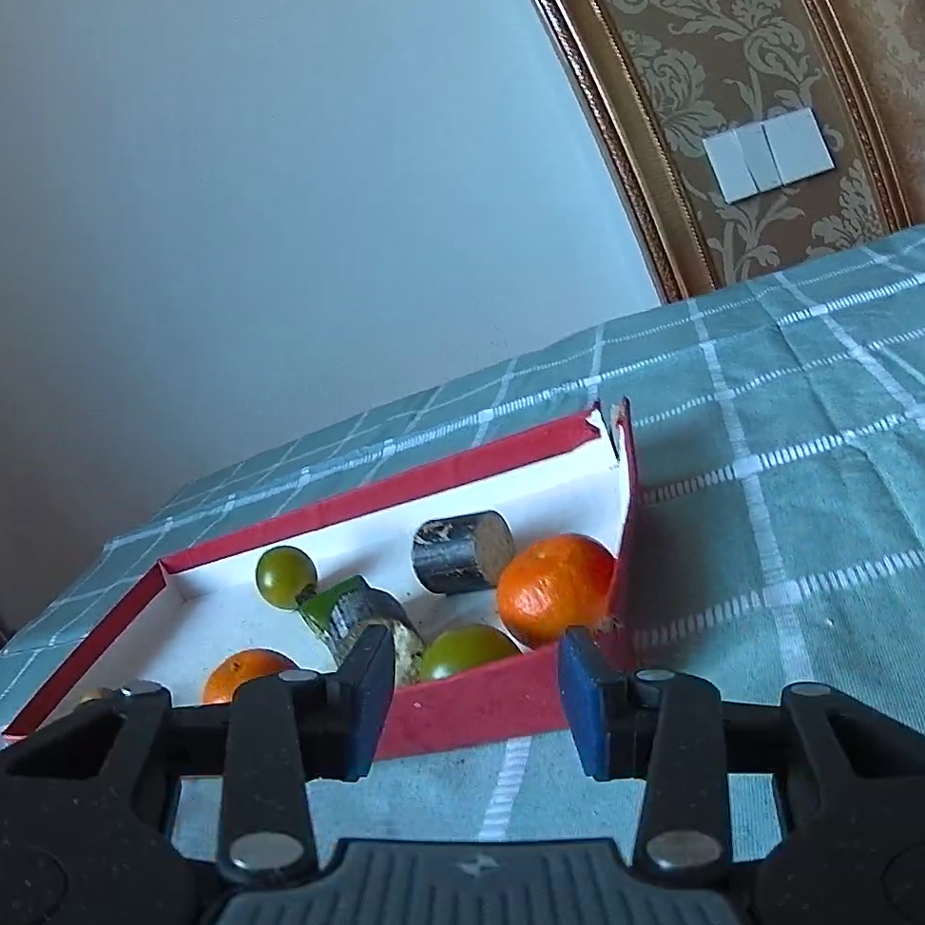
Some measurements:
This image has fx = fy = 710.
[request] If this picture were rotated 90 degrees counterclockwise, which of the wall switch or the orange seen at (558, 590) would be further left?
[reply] the wall switch
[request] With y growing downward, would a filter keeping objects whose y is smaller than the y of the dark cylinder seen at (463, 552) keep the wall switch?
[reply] yes
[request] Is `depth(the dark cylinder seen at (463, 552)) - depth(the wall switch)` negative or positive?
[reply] negative
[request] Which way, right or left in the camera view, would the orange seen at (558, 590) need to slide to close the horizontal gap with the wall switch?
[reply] right
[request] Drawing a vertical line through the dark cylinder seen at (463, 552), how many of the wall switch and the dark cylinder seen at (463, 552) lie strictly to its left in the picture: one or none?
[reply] none
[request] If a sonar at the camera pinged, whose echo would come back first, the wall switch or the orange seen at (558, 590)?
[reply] the orange
